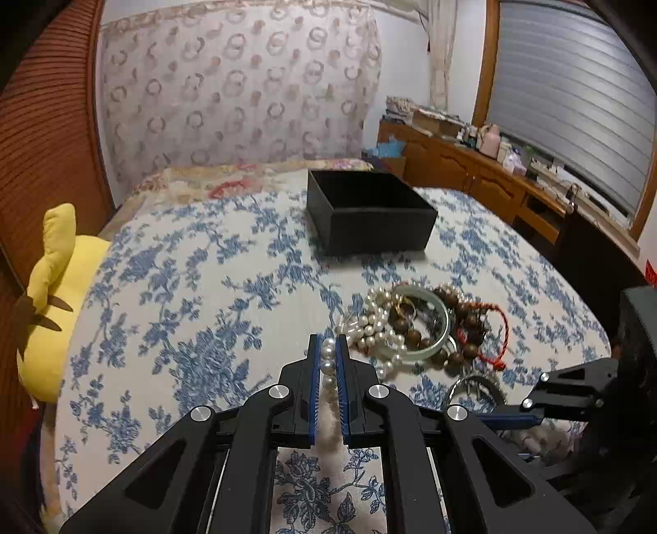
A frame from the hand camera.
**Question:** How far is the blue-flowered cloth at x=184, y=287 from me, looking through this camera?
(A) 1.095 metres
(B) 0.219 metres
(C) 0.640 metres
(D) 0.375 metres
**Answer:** (B)

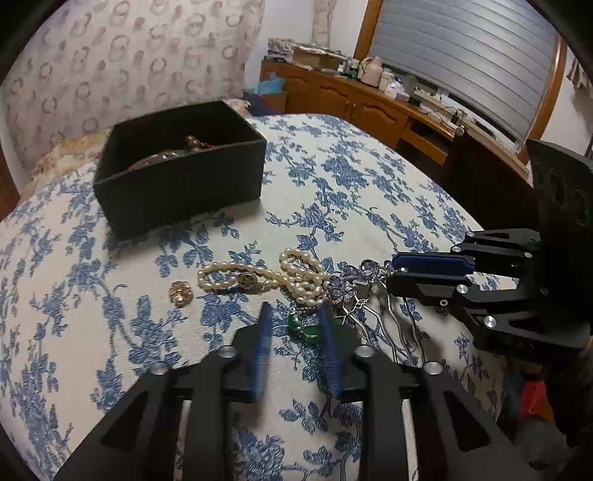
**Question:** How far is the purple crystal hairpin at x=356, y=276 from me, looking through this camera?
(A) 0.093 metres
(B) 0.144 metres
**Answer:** (B)

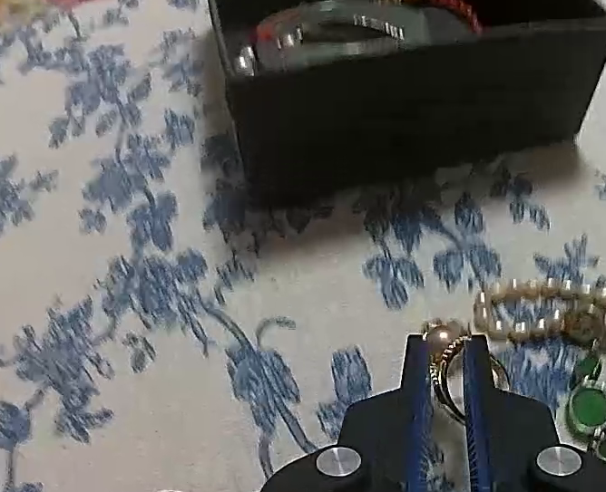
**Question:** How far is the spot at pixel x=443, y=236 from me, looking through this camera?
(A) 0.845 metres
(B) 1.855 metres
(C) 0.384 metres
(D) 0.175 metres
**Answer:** (D)

